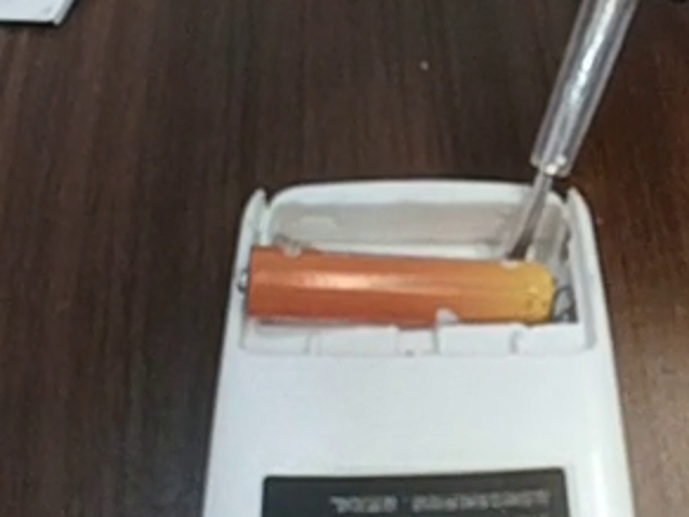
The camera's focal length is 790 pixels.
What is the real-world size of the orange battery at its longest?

4.2 centimeters

